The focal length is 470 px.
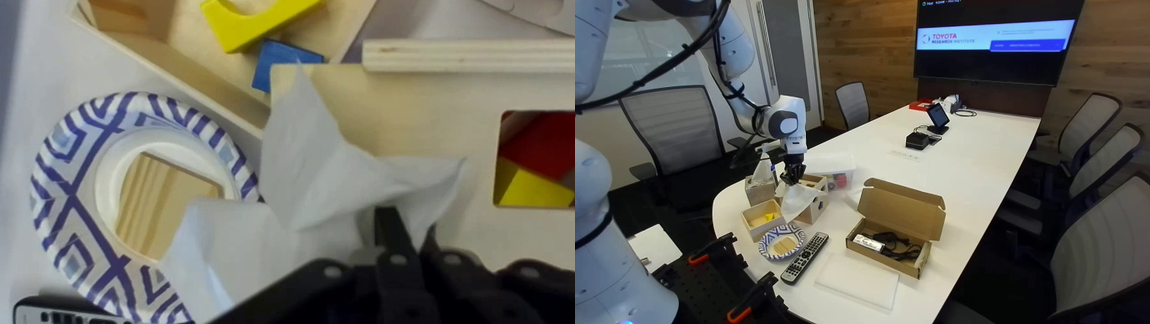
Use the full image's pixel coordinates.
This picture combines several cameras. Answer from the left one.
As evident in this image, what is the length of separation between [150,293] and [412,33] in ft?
0.769

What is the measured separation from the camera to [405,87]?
158 mm

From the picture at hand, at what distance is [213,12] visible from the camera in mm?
259

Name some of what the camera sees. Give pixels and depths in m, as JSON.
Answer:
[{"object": "white napkin", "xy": [319, 177], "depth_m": 0.159}]

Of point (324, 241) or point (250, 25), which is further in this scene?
point (250, 25)

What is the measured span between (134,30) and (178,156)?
3.20 inches

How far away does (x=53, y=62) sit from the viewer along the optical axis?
31.9 centimetres

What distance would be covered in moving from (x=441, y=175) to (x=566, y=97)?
4.6 centimetres

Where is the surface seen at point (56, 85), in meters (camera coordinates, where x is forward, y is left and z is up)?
(0.322, 0.152, 0.050)

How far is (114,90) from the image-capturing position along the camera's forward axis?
31.6cm

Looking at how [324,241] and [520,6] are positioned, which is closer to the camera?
[324,241]

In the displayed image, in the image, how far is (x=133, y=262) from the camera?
0.332 m

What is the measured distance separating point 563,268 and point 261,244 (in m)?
0.108

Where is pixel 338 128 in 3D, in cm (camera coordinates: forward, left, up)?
(16.6, -1.8, 1.2)

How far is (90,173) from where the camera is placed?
0.320 metres

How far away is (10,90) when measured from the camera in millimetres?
328

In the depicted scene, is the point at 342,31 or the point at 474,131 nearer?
the point at 474,131

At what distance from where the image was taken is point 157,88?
1.018 ft
